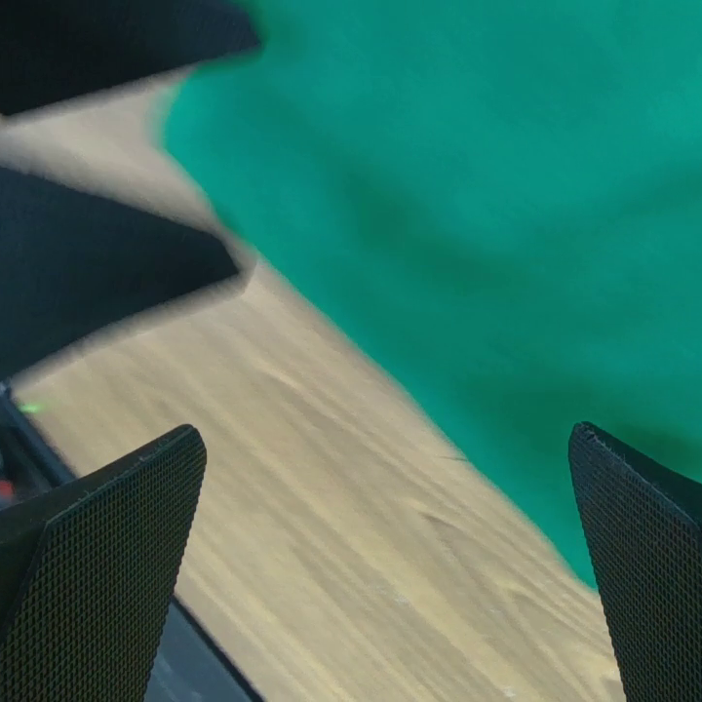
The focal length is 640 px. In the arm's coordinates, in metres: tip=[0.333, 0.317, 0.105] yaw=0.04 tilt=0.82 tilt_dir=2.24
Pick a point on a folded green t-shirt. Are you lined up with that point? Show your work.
Folded green t-shirt: pixel (645, 219)
Going straight down, the gripper lands at: (532, 361)
Offset right in the picture ≈ 0.036 m
Offset up in the picture ≈ 0.049 m
Picture right, in the arm's axes = (cos(yaw), sin(yaw)) = (cos(0.04), sin(0.04)) = (0.999, 0.040)
Picture up, in the arm's axes = (-sin(yaw), cos(yaw)) = (-0.040, 0.999)
Move = offset right · picture right + offset up · picture up = 0.036 · (0.999, 0.040) + 0.049 · (-0.040, 0.999) = (0.034, 0.050) m
Target = tip + move = (0.333, 0.317) + (0.034, 0.050) = (0.367, 0.367) m
Length of the move = √(0.034² + 0.050²) = 0.060 m
Lined up (within 0.02 m)? 0.060 ≥ 0.02, so no
